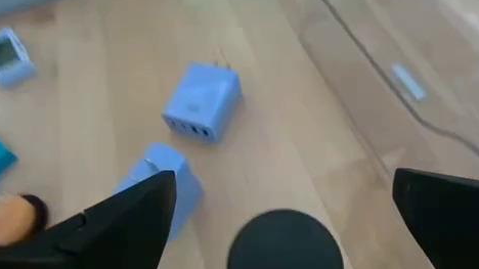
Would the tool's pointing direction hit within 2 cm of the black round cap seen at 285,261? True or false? false
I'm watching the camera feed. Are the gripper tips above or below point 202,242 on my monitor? above
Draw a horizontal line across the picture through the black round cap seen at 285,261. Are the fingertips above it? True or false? true
